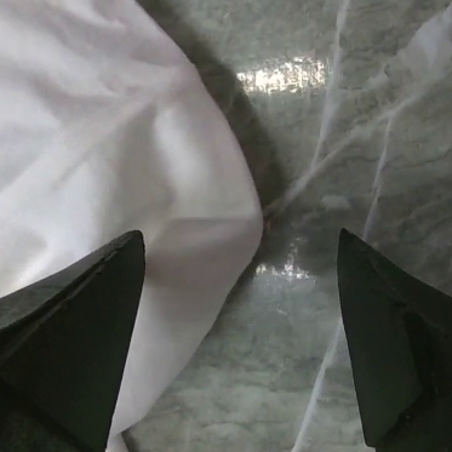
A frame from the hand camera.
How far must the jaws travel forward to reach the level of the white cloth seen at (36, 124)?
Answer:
1.1 in from the fingertips.
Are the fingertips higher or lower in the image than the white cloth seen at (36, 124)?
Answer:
The fingertips are lower in the image.
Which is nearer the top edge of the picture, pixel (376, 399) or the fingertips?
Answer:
The fingertips are nearer the top of the picture than pixel (376, 399).
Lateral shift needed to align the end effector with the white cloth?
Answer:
Just about 2.5 in to the left.
